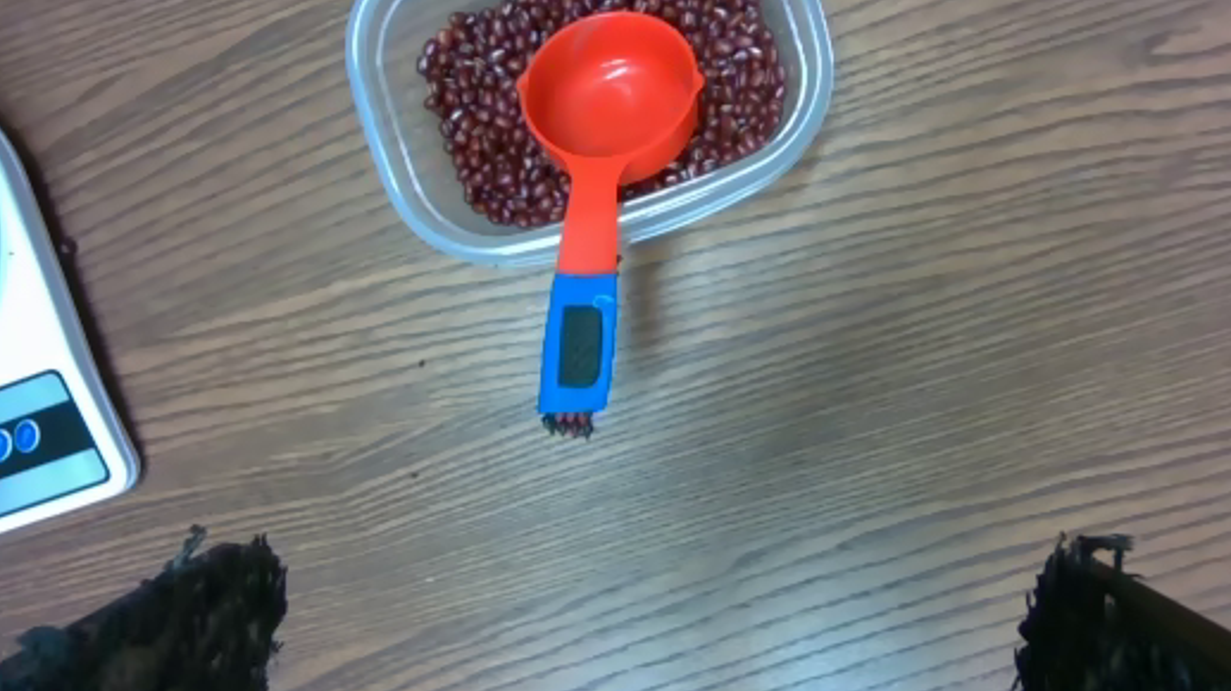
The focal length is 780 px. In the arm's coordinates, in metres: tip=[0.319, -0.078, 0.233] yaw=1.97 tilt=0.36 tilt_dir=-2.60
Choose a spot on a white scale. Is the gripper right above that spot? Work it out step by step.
White scale: pixel (20, 451)
Spot straight below the gripper: (696, 344)
Gap right in the picture ~ -0.302 m
Gap up in the picture ~ -0.050 m
Picture right, in the arm's axes = (cos(yaw), sin(yaw)) = (cos(1.97), sin(1.97)) = (-0.389, 0.921)
Picture up, in the arm's axes = (-sin(yaw), cos(yaw)) = (-0.921, -0.389)
Move = gap right * picture right + gap up * picture up = -0.302 * (-0.389, 0.921) + (-0.050) * (-0.921, -0.389) = (0.164, -0.259) m
Target = tip + move = (0.319, -0.078) + (0.164, -0.259) = (0.483, -0.337) m
Distance to move = sqrt(0.164**2 + (-0.259)**2) = 0.307 m
Lined up (within 0.02 m)? 0.307 >= 0.02, so no
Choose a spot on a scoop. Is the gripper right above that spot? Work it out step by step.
Scoop: pixel (608, 84)
Spot straight below the gripper: (696, 344)
Gap right in the picture ~ -0.034 m
Gap up in the picture ~ 0.104 m
Picture right, in the arm's axes = (cos(yaw), sin(yaw)) = (cos(1.97), sin(1.97)) = (-0.389, 0.921)
Picture up, in the arm's axes = (-sin(yaw), cos(yaw)) = (-0.921, -0.389)
Move = gap right * picture right + gap up * picture up = -0.034 * (-0.389, 0.921) + 0.104 * (-0.921, -0.389) = (-0.083, -0.072) m
Target = tip + move = (0.319, -0.078) + (-0.083, -0.072) = (0.236, -0.150) m
Distance to move = sqrt((-0.083)**2 + (-0.072)**2) = 0.110 m
Lined up (within 0.02 m)? 0.110 >= 0.02, so no
